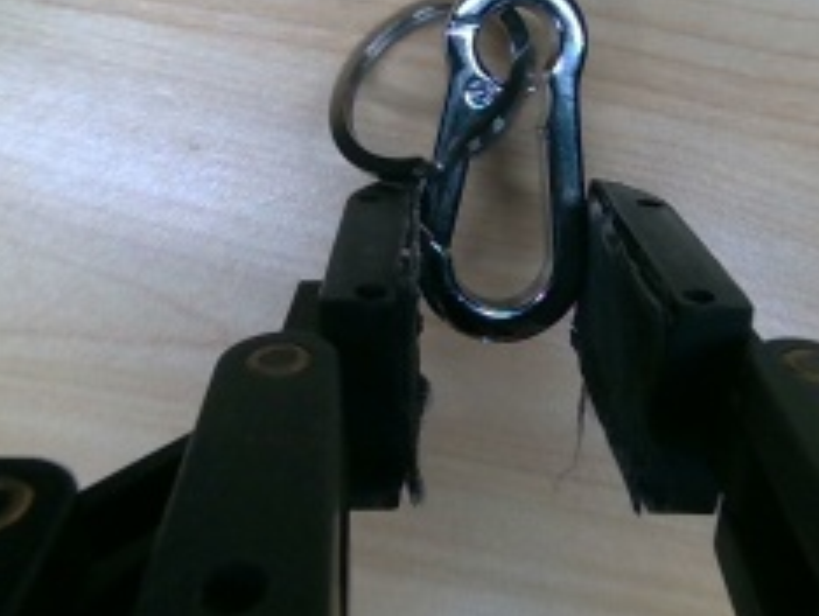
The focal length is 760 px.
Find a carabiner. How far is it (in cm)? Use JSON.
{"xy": [509, 316], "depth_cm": 10.0}
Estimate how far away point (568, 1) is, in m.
0.105
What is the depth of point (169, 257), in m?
0.125
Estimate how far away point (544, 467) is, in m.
0.135
